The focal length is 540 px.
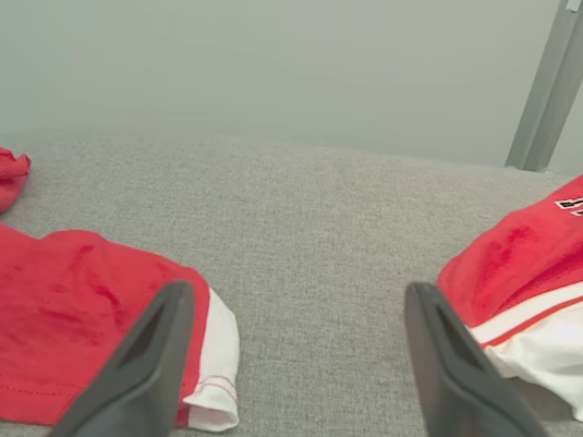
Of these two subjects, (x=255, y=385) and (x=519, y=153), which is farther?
(x=519, y=153)

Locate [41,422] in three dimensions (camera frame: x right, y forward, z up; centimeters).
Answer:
(-10.0, 20.2, -8.1)

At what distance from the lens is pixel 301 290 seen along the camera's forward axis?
28.5 cm

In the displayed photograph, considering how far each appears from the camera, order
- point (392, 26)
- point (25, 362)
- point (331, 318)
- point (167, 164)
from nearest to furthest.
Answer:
point (25, 362) < point (331, 318) < point (167, 164) < point (392, 26)

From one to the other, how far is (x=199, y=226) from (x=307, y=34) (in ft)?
1.611

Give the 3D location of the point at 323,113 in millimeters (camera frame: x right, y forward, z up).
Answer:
(47, 800, 152)

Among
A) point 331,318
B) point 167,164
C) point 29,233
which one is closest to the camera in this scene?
point 331,318

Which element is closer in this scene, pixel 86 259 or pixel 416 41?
pixel 86 259

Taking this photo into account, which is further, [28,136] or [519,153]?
[519,153]

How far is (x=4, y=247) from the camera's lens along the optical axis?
23.3 cm

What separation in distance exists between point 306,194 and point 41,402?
0.231m

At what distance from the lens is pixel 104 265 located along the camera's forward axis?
9.84 inches

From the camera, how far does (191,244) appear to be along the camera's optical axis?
0.316 m

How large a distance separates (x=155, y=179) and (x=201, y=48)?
1.374 feet

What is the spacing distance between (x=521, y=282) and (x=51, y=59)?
723 mm

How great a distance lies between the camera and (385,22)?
0.739 metres

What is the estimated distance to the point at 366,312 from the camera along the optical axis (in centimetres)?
27.5

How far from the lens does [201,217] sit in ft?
1.133

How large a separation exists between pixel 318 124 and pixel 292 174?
40.9 centimetres

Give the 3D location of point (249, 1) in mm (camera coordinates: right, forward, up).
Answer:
(-56, 729, 285)

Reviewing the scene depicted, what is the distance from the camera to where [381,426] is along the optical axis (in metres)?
0.216

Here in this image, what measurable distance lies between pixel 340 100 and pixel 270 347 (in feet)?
1.958

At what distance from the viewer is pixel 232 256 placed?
12.11 inches
